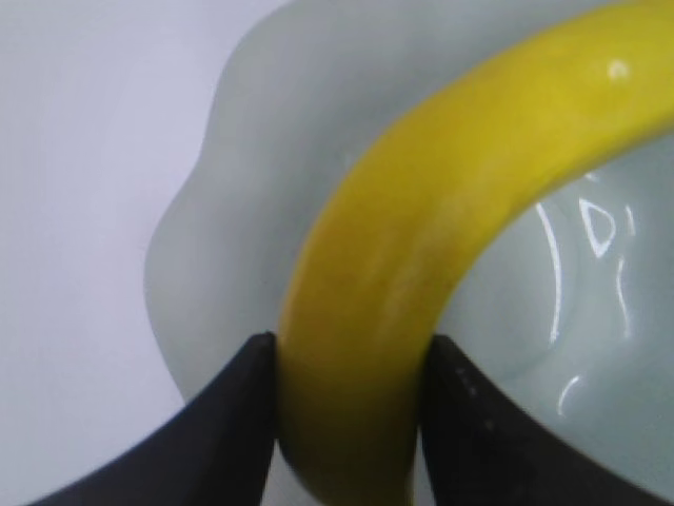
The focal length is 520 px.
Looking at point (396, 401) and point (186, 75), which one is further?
point (186, 75)

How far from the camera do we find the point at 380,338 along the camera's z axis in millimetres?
94

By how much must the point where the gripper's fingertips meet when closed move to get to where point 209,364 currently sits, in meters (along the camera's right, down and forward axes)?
(-0.044, 0.007, 0.048)

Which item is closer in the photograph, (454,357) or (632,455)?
(454,357)

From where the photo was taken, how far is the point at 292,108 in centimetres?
16.4

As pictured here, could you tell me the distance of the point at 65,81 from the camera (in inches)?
7.73

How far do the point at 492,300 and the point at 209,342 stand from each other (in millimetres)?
108

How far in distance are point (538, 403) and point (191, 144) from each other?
169 millimetres

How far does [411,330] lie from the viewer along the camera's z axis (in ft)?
0.316

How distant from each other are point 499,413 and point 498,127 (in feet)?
0.159

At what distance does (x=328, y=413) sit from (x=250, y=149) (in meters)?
0.094

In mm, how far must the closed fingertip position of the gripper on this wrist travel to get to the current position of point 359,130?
88

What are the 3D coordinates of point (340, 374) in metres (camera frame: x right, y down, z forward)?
(0.001, 0.026, 0.095)

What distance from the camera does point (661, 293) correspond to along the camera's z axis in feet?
0.638

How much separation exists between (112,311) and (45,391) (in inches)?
1.56

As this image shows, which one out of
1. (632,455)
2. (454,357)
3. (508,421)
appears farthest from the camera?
(632,455)

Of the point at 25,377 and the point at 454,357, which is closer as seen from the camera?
the point at 454,357

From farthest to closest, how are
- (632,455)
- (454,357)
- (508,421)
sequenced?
1. (632,455)
2. (454,357)
3. (508,421)

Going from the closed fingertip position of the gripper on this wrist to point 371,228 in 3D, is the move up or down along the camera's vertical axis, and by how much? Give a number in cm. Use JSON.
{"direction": "up", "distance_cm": 3.6}

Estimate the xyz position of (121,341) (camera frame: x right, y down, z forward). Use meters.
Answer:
(-0.083, 0.041, 0.201)

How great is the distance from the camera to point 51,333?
20.0 cm

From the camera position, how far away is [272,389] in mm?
107

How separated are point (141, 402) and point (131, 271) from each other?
2.00 inches

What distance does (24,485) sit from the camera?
20.1 cm

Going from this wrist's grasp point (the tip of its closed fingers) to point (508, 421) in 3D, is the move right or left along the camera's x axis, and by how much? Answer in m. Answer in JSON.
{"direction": "right", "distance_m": 0.024}

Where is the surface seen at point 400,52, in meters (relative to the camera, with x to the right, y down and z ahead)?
(0.020, -0.057, 0.163)

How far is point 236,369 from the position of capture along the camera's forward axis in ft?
0.324
